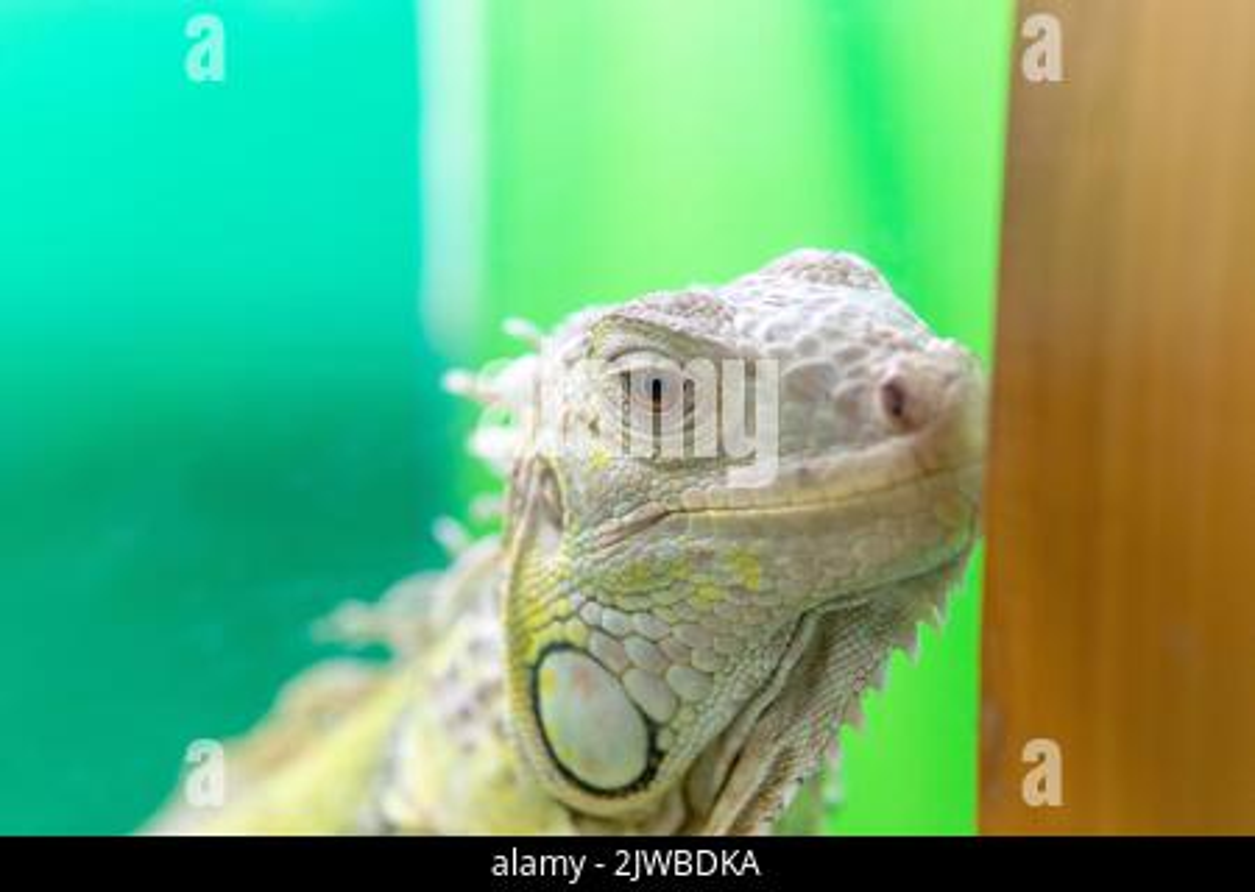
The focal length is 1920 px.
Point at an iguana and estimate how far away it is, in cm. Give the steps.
Position in the image: (651, 581)
Endpoints: (171, 832), (957, 347)
Size in pixels = √((957 - 171)² + (832 - 347)²) = 924 px
Physical size ≈ 13.5 cm
Distance = focal length · physical size / size in pixels = 1920 · 13.5 / 924 = 28.1 cm
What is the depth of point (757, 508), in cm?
26.0
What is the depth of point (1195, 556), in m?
0.256
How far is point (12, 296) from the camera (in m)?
0.326
